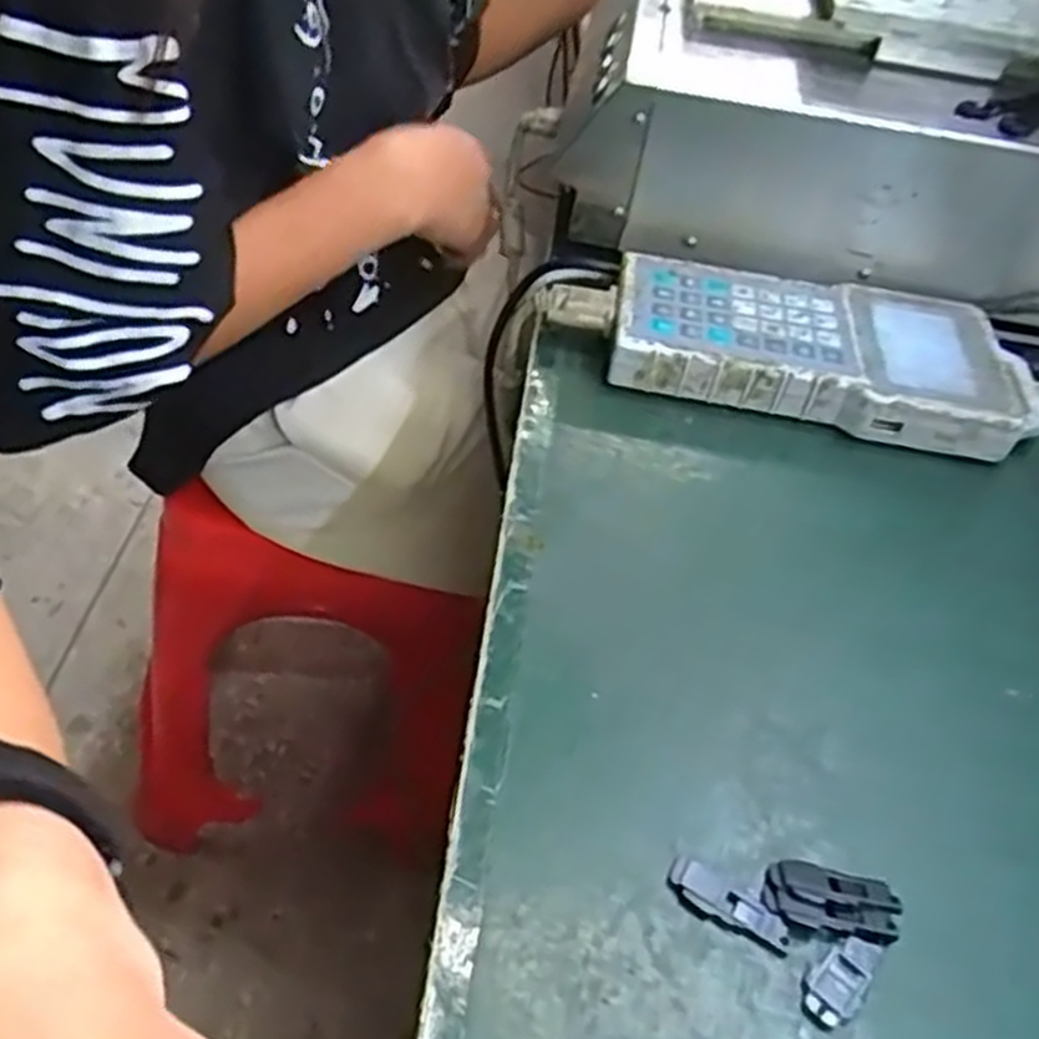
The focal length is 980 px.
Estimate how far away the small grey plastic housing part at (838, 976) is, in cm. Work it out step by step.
Endpoints: (859, 937), (821, 1025)
True size: about 2.9 cm
Size in pixels = sqrt((859 - 821)^2 + (1025 - 937)^2) = 96 px
Depth = focal length * true size / size in pixels = 980 * 2.9 / 96 = 29.6 cm
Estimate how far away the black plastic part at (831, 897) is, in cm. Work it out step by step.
Endpoints: (764, 878), (901, 914)
True size: about 4.6 cm
Size in pixels = sqrt((901 - 764)^2 + (914 - 878)^2) = 142 px
Depth = focal length * true size / size in pixels = 980 * 4.6 / 142 = 31.7 cm
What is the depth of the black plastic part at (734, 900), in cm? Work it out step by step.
Endpoints: (670, 870), (788, 942)
True size: about 4.5 cm
Size in pixels = sqrt((788 - 670)^2 + (942 - 870)^2) = 138 px
Depth = focal length * true size / size in pixels = 980 * 4.5 / 138 = 32.0 cm
